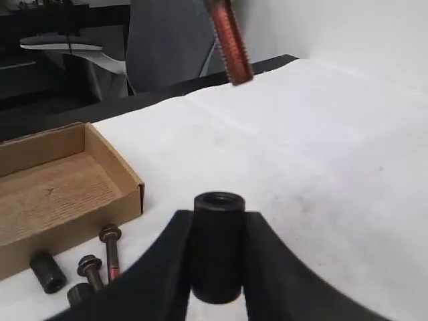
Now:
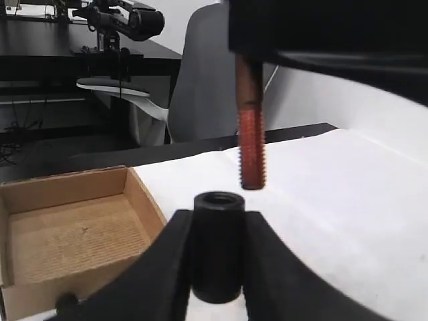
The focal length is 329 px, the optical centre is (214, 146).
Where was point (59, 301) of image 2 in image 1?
[33, 259]
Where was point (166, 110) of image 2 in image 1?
[124, 63]
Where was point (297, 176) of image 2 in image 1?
[261, 111]
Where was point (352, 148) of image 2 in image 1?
[313, 76]
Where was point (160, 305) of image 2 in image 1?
on the gripper
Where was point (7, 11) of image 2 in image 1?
out of view
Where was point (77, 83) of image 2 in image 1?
[21, 44]
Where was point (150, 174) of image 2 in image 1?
[110, 128]
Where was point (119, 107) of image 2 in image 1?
[73, 66]
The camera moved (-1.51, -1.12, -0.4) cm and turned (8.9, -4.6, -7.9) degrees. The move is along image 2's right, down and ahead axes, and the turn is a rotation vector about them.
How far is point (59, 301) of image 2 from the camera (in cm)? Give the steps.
Match in image 1: (33, 259)
Lens distortion: small
Without the rotation = (33, 259) rotated by (-8.9, 4.6, 7.9) degrees = (39, 288)
Parallax in x = 39 - 59 = -20 px
Pixels from centre = 39 - 214 = -175 px
Depth = (focal length · move right - pixels from centre · move ahead) / parallax = (329 · (-1.51) - (-175) · (-0.4)) / (-20) = (-496.79 - 70) / (-20) = -566.79 / (-20) = 28.3 cm
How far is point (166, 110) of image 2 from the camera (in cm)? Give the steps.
Match in image 1: (124, 63)
Lens distortion: small
Without the rotation = (124, 63) rotated by (-8.9, 4.6, 7.9) degrees = (162, 107)
Parallax in x = 162 - 166 = -4 px, too small to triangulate
Depth by eye ≈ 127.9 cm
